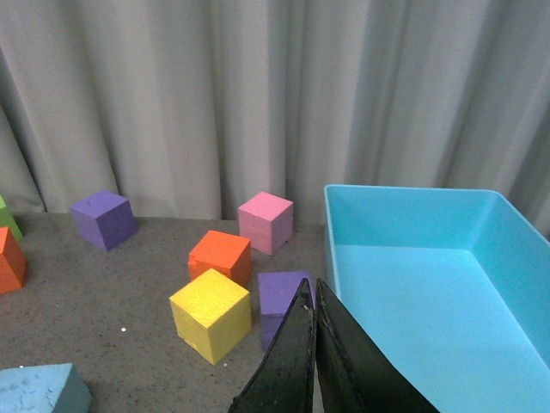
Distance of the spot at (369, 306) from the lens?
~0.422 meters
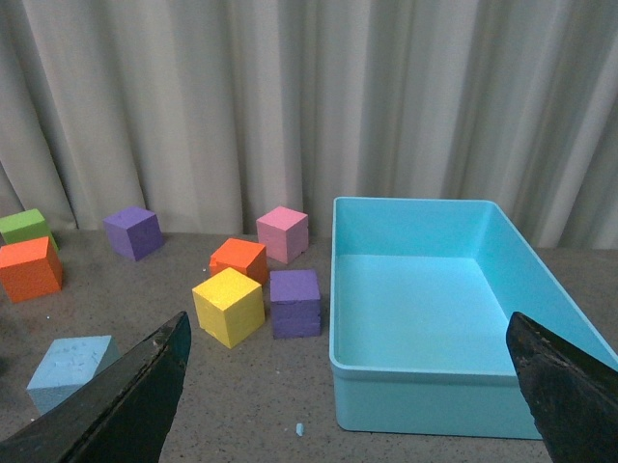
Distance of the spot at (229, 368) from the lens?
~0.434 meters
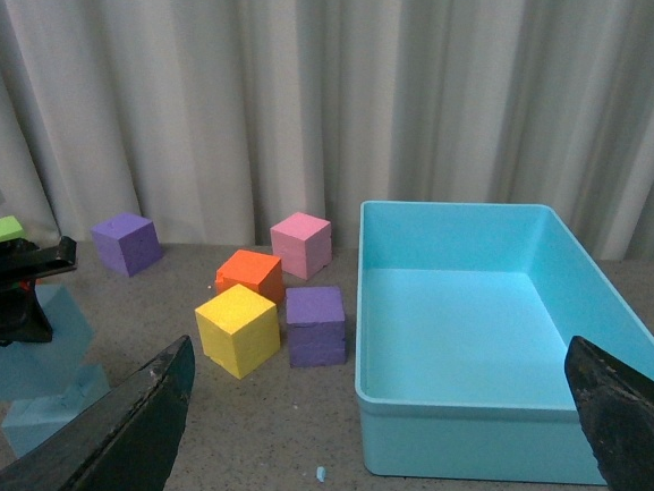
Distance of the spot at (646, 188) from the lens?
~0.612 meters
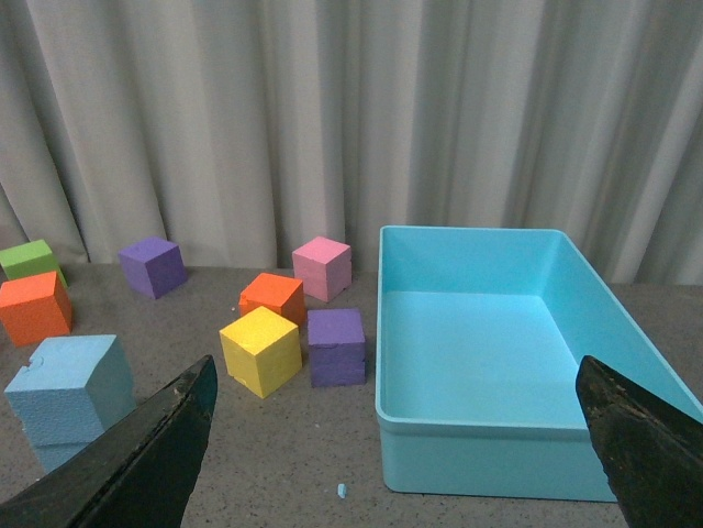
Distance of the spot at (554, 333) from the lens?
~0.546 meters
